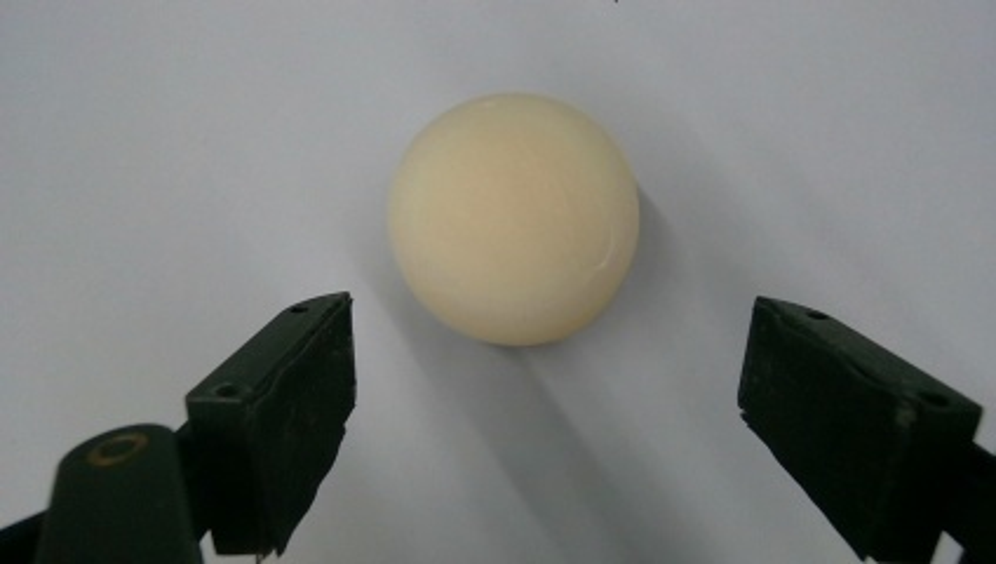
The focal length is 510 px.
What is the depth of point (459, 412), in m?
0.147
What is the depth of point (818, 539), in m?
0.140
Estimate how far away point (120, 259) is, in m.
0.159
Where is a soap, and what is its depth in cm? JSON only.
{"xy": [515, 219], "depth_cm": 12.3}
